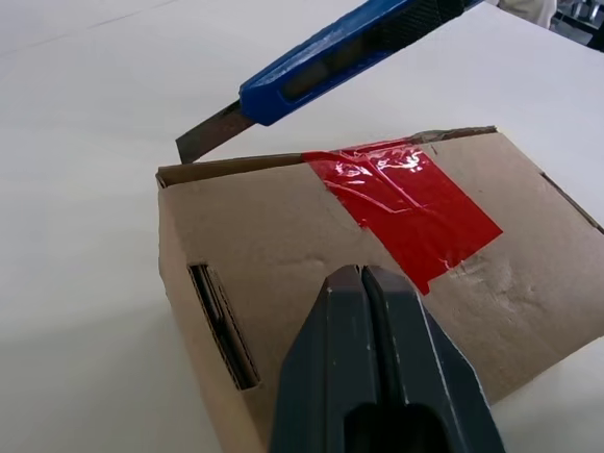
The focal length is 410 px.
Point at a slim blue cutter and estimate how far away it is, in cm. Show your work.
Location: (338, 57)
Opposite edges: (308, 39), (335, 86)
Apparent size = √((335 − 308)² + (86 − 39)²) = 54 px
True size ≈ 1.5 cm
Depth = focal length × true size ÷ apparent size = 410 × 1.5 ÷ 54 = 11.4 cm
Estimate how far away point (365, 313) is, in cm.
7.4
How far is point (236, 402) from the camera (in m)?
0.088
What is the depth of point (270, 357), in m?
0.089
